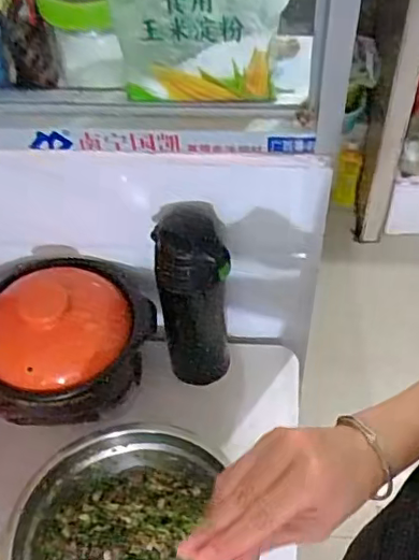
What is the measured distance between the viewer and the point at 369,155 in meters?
1.795

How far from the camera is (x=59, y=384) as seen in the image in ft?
1.895

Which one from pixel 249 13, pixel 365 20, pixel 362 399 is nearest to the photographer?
pixel 249 13

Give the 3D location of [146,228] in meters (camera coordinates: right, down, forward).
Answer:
(-0.061, -0.048, 0.621)

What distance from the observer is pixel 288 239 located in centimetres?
61.6

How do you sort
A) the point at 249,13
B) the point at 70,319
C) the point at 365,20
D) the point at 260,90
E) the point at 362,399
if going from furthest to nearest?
1. the point at 362,399
2. the point at 365,20
3. the point at 70,319
4. the point at 260,90
5. the point at 249,13

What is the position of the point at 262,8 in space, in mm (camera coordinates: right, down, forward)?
(40, -192, 477)

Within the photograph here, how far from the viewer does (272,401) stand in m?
0.717

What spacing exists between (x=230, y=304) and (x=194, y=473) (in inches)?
7.72

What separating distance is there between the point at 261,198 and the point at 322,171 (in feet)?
0.206

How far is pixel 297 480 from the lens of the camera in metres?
0.341

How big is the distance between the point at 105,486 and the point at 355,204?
1431 millimetres

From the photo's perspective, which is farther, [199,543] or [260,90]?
[260,90]

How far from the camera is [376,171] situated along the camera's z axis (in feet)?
5.955

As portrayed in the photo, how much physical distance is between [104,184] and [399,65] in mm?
1260

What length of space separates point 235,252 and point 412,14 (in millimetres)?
1130

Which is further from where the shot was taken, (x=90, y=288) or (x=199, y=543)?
(x=90, y=288)

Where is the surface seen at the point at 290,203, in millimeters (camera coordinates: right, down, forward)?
(77, -69, 581)

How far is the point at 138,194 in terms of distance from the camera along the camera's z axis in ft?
1.930

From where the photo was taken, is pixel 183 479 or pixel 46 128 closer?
pixel 46 128

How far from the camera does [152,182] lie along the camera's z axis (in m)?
0.574

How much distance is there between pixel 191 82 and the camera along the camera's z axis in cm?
52.4

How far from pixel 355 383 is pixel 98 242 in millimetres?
1341
